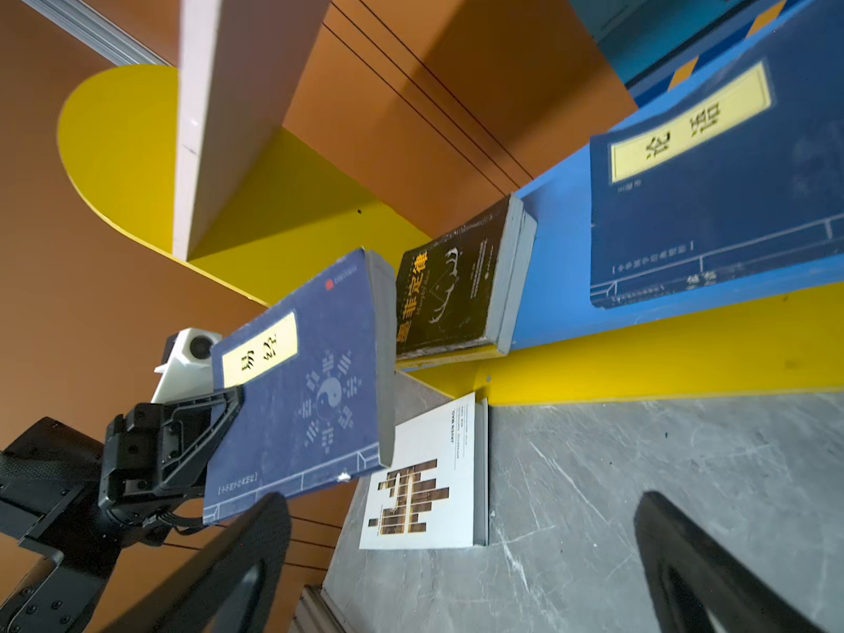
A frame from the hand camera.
Operator: Drag the yellow label at 741,99 horizontally toward the nearest side edge of the frame. Which of its sides is at the back, right or left?
Options: right | left
Robot: left
Operator: To separate the yellow label at 741,99 from the white book at 428,495 by inserting the gripper between them, on which side of the yellow label at 741,99 does it enter in the image, left or right?
Options: right | left
Robot: left
Operator: From the camera's view, is it false that the navy book at 815,156 is to the left of the gripper?
Options: yes | no
Robot: yes
Operator: In a re-render with exponential distance fog, which would show weaker contrast, the white book at 428,495 or the yellow label at 741,99?
Options: the white book | the yellow label
Robot: the white book
Operator: Is it accurate to tell a viewer of this photo that the navy book at 815,156 sits on the right side of the white book at 428,495?
Options: yes | no
Robot: yes
Operator: In image coordinates where y increases downward, which object has the smaller y value: the yellow label at 741,99 or the white book at 428,495?
Options: the white book | the yellow label
Robot: the yellow label
